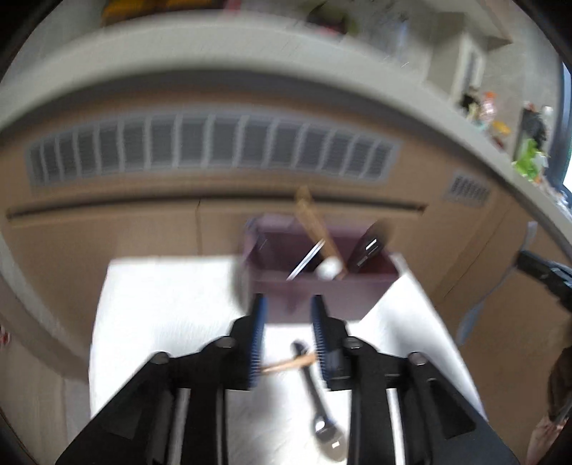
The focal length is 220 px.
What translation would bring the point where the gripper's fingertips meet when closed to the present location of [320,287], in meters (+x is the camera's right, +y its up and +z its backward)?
(0.035, -0.012, -0.091)

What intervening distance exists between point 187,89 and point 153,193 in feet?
0.451

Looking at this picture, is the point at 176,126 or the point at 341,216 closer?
the point at 176,126

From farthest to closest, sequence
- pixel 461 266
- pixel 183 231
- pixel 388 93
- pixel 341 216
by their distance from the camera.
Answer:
pixel 461 266 > pixel 341 216 > pixel 183 231 > pixel 388 93

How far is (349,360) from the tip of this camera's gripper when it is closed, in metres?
0.065

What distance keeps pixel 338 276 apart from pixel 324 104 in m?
0.204

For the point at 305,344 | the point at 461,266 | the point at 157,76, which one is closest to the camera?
the point at 157,76

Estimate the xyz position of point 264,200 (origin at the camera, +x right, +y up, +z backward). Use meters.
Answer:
(-0.031, 0.057, -0.301)

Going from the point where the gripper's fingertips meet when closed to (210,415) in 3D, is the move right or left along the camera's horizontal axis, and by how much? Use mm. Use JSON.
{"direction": "left", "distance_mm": 20}

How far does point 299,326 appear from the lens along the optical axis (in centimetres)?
28.6

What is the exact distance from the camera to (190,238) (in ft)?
1.003

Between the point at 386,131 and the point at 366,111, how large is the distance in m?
0.049

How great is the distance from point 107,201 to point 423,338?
535mm

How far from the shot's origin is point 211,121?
0.210m

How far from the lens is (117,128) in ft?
0.568

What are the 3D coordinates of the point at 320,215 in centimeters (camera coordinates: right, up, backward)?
(5.3, 4.2, -34.3)

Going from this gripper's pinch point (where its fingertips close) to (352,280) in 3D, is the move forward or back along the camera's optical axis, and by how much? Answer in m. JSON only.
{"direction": "forward", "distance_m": 0.092}

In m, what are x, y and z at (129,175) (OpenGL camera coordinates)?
(-0.196, 0.083, -0.215)

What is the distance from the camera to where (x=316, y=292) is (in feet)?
0.746

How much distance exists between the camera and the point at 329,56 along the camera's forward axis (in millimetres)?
168

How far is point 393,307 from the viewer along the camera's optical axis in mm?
342

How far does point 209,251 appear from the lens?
330mm

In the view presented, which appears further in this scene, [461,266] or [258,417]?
[461,266]

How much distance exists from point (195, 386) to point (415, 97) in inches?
13.84

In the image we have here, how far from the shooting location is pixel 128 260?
29.5 centimetres

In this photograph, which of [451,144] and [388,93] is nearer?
[388,93]

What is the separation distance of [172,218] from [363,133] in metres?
0.290
